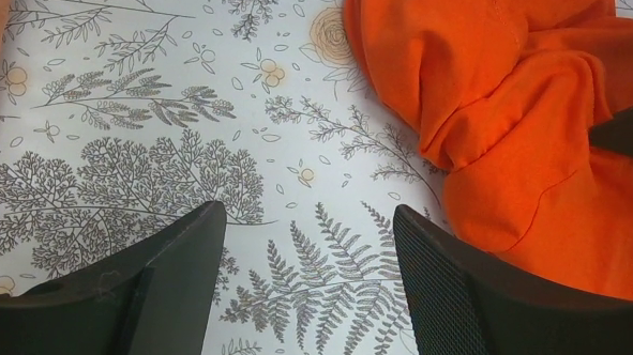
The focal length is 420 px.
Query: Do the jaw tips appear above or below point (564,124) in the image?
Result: below
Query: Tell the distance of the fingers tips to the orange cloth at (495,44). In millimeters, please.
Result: 160
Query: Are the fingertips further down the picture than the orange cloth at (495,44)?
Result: yes
